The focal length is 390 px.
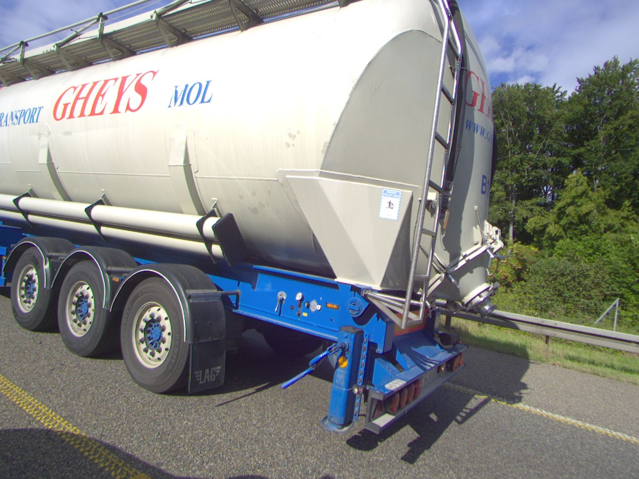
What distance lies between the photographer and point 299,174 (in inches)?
116

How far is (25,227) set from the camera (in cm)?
662

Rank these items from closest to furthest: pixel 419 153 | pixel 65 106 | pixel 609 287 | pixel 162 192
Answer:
pixel 419 153, pixel 162 192, pixel 65 106, pixel 609 287

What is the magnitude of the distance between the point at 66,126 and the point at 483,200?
4645mm

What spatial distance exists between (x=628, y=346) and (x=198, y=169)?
7.80 metres

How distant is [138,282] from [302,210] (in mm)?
1846

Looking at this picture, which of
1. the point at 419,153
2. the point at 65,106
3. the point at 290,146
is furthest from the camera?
the point at 65,106

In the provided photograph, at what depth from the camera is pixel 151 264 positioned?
4.70m

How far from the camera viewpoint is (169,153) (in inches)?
148

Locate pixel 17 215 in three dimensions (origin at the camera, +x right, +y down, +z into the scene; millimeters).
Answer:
(-4411, -338, 5885)

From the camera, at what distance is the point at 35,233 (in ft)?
21.0

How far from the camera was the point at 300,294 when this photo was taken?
3.49 m

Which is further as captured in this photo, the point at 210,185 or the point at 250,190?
the point at 210,185

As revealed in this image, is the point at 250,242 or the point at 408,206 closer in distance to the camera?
the point at 408,206

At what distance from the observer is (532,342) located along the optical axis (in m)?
9.46

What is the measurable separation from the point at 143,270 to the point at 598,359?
372 inches

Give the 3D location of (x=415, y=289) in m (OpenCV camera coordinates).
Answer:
(0.78, 0.39, 3.15)

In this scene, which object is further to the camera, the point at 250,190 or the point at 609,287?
the point at 609,287

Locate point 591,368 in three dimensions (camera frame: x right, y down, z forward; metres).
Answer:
(5.16, 2.36, 7.29)

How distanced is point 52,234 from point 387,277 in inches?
219

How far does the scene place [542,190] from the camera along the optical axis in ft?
181

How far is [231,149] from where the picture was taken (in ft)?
10.8

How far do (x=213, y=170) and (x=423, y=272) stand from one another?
1.98m
